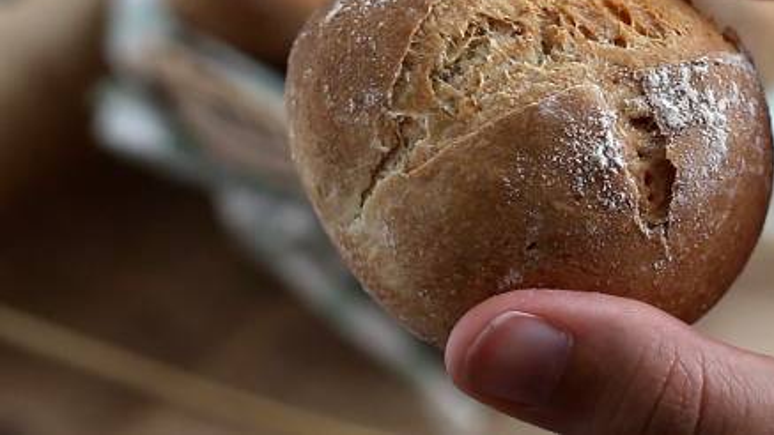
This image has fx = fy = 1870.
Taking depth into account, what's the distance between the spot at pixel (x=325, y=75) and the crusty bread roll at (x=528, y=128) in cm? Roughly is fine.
Approximately 3 centimetres
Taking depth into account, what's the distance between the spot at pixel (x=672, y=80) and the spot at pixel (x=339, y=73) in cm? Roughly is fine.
Approximately 5 centimetres
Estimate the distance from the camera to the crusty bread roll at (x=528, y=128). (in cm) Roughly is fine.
Approximately 26 centimetres
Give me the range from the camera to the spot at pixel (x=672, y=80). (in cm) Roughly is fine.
Approximately 27 centimetres
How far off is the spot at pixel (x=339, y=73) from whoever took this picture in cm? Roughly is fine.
Approximately 27 centimetres
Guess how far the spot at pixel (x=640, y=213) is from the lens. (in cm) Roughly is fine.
Approximately 26 centimetres
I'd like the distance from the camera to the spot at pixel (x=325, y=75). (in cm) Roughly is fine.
Approximately 27 centimetres
